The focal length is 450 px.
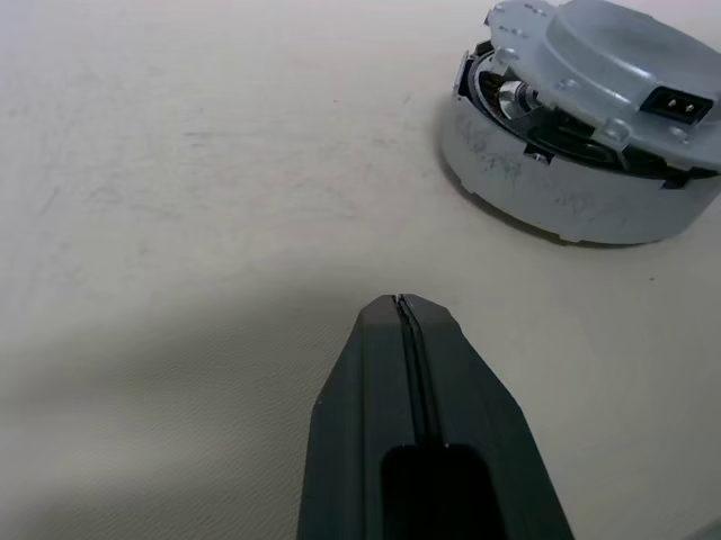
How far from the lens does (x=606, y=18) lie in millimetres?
130

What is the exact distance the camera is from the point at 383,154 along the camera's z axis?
0.161 m

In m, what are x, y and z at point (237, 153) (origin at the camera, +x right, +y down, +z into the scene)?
(-0.043, -0.042, 0.157)

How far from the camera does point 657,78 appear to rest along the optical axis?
0.358 feet

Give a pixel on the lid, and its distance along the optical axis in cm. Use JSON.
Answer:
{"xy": [614, 73], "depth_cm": 11.3}

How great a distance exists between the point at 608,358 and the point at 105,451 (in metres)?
0.117

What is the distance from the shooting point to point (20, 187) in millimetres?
139

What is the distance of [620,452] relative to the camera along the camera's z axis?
0.096m

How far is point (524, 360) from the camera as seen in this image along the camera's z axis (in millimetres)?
109

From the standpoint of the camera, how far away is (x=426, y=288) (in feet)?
0.398

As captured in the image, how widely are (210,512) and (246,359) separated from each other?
0.033 metres

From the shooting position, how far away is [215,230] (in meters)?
0.131

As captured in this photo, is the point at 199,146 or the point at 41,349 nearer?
the point at 41,349

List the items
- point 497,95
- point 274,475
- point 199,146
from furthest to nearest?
point 199,146, point 497,95, point 274,475

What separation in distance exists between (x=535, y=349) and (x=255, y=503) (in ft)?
0.242

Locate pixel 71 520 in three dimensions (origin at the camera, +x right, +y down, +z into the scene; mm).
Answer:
(-53, 46, 81)

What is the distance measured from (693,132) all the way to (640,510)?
9.3 centimetres

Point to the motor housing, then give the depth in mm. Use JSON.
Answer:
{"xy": [530, 186], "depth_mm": 128}

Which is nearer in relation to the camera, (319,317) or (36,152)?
(319,317)
